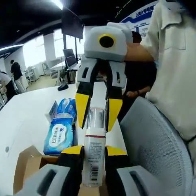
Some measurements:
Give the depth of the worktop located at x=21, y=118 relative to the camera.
0.397 meters
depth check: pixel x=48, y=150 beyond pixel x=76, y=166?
Yes
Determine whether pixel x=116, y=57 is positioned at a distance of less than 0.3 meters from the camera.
Yes
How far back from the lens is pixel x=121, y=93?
0.129 meters
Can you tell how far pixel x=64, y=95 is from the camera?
0.617 meters
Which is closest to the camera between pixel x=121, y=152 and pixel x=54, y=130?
Pixel x=121, y=152
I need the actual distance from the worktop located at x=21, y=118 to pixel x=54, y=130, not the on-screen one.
0.353 meters
